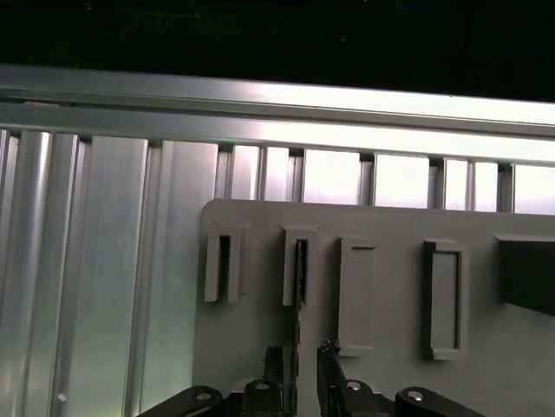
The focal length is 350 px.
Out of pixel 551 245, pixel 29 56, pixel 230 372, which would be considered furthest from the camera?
pixel 29 56

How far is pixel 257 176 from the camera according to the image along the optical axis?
0.191 m

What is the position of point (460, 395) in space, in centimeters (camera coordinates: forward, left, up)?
(18.0, -9.7, -9.6)

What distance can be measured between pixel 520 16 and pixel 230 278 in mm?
1293

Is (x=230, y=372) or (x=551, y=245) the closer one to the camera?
(x=551, y=245)

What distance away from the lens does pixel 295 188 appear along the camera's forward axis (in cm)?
19.2

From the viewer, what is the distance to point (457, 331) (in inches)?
6.69

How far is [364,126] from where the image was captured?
0.193 metres

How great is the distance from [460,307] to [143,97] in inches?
7.87

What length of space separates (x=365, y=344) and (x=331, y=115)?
0.123m

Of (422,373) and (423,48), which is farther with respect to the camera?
(423,48)

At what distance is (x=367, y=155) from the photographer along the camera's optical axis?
194mm

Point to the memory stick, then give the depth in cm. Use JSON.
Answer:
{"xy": [299, 278], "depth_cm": 16.0}

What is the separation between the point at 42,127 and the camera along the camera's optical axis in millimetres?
189

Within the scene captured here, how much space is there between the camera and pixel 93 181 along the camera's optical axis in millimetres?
189

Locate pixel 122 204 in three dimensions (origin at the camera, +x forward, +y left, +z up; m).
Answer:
(0.188, 0.084, 0.005)

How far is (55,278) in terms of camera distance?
18.6 centimetres
